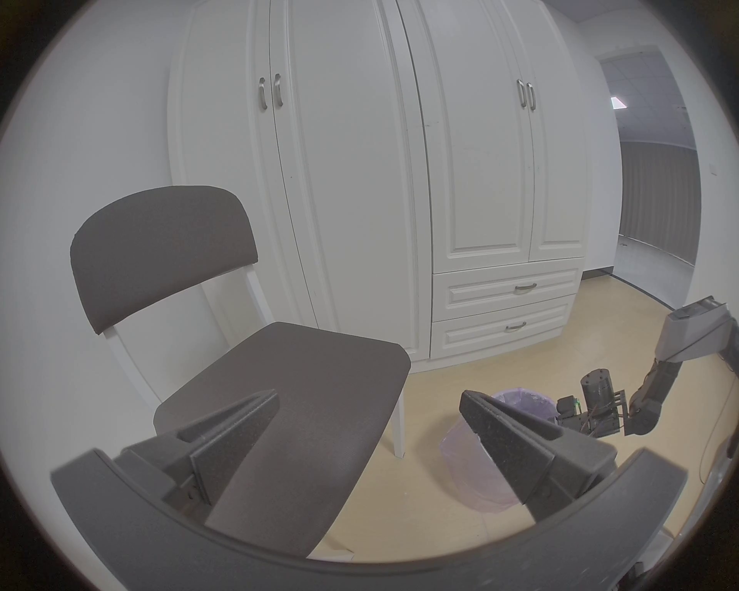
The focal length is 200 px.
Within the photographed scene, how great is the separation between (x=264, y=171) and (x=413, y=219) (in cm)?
44.2

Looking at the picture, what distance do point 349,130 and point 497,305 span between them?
0.767 metres

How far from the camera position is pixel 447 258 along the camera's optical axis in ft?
1.967

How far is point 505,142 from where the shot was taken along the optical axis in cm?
44.5

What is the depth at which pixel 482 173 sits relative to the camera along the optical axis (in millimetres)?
491

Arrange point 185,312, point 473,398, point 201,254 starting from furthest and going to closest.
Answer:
point 185,312 → point 201,254 → point 473,398

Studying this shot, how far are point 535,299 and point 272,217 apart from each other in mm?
1020

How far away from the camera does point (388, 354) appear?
0.331 meters

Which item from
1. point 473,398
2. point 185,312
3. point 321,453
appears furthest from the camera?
point 185,312

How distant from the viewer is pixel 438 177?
49.6 cm

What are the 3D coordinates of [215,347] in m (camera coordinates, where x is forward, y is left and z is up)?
(0.808, 0.746, -0.252)

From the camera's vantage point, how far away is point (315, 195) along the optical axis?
0.501m

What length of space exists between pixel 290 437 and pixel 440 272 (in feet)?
1.913

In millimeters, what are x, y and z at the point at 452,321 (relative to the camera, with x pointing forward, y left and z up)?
(703, -312, -96)

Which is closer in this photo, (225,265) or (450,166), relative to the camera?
(225,265)

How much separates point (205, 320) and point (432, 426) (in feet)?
3.456

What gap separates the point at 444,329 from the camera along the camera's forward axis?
0.715m

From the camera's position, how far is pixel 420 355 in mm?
763

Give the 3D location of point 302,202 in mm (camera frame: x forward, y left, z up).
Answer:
(506, 183, 258)

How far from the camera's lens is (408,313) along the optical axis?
0.675 metres

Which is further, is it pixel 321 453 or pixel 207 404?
pixel 207 404

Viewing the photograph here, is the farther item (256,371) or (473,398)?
(256,371)

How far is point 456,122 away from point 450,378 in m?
0.908
